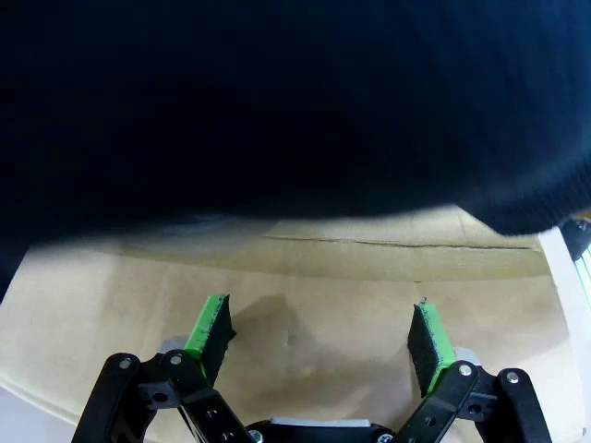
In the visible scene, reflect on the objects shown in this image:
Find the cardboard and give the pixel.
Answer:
(304, 304)

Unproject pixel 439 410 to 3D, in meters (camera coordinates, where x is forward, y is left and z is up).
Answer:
(0.075, -0.036, -0.045)

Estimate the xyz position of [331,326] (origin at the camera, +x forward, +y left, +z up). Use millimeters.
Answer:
(159, -14, -43)

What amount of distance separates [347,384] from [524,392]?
0.265ft

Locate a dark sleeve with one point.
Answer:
[276, 101]

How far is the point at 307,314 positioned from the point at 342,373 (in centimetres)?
3.4

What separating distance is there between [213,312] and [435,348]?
0.087m

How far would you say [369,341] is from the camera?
0.505 feet

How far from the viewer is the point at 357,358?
0.149 metres

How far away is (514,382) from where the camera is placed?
0.275ft

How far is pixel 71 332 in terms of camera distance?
0.499ft

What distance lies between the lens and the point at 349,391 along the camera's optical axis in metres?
0.139

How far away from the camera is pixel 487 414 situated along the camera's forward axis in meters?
0.089

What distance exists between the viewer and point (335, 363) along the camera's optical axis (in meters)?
0.148

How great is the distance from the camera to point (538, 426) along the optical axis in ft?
0.218

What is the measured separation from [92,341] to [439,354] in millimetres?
169
